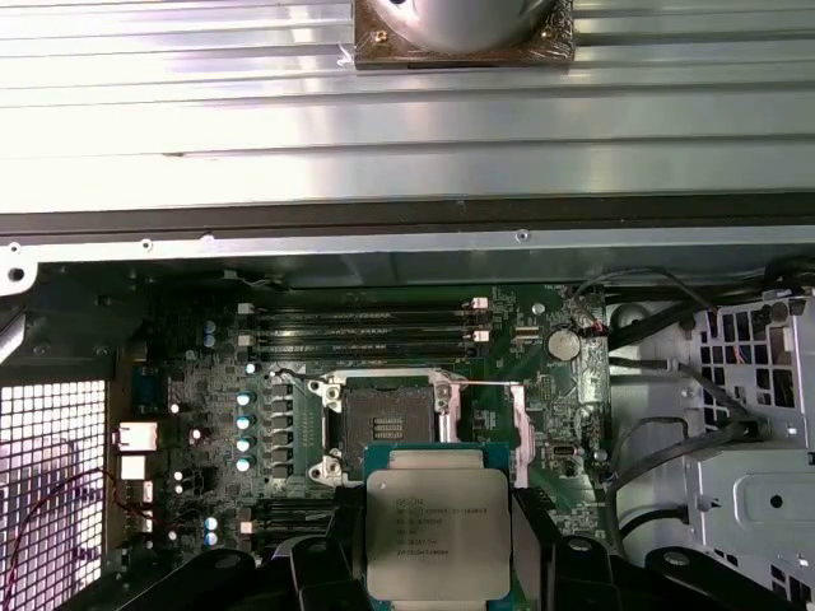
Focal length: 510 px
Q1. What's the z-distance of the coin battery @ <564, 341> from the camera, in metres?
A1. 0.320

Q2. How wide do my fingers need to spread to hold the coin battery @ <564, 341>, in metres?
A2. 0.023

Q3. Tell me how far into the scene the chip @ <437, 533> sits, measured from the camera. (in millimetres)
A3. 149

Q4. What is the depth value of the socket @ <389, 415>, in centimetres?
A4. 32.1

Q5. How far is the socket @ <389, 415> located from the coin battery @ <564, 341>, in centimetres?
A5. 12.1

